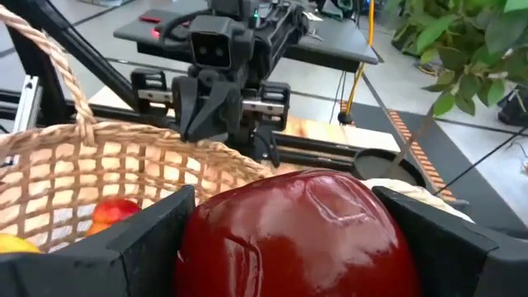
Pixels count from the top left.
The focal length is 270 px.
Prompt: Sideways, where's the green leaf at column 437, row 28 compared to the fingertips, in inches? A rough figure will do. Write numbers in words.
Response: seven inches right

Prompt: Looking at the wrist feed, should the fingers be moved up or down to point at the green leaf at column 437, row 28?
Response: up

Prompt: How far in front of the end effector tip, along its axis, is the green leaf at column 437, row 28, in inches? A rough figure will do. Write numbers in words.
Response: nine inches

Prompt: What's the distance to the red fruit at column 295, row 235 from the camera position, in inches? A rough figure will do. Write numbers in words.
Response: three inches

